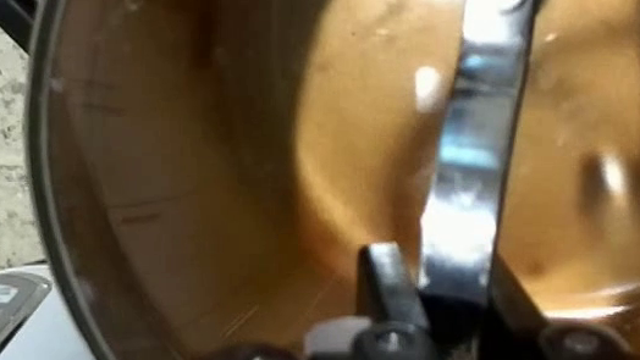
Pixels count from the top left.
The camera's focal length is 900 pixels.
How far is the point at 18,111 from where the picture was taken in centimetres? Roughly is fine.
50cm
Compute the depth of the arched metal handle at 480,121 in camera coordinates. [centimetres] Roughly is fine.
15cm
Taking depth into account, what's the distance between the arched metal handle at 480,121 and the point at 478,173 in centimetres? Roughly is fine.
1cm
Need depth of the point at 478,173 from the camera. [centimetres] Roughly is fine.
15cm
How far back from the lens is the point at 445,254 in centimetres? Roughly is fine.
15cm
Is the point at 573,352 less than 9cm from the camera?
no
